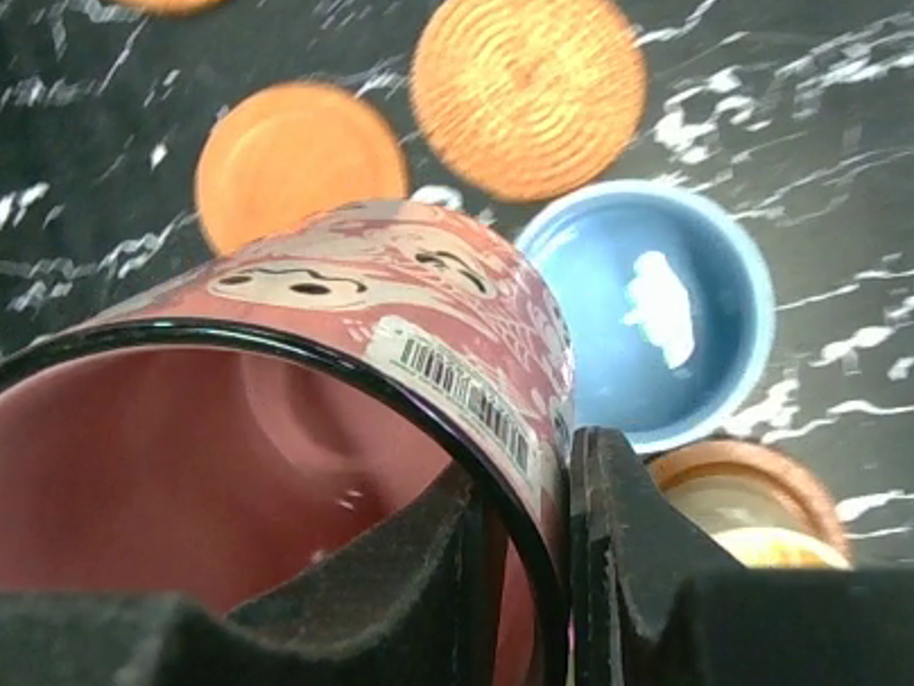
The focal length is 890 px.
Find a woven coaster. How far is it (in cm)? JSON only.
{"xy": [530, 82], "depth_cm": 38.0}
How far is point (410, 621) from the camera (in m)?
0.068
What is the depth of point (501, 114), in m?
0.380
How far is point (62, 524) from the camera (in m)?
0.134
